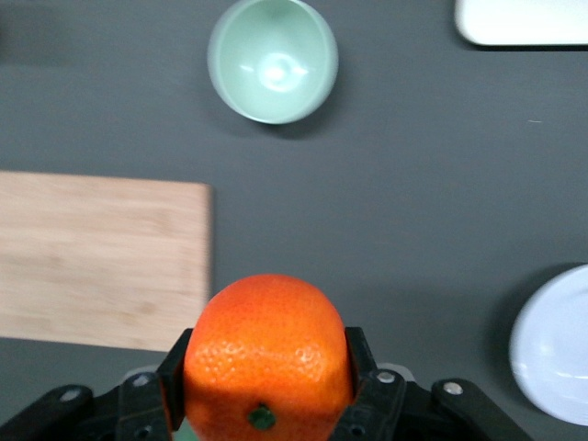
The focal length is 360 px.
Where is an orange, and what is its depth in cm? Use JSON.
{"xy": [268, 376], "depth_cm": 11.5}
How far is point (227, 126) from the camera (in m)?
0.46
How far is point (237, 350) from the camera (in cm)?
11.6
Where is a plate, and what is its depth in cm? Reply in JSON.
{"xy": [549, 330], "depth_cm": 45.3}
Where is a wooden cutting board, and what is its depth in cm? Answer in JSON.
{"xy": [105, 256], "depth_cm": 48.1}
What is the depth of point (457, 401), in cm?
9.9
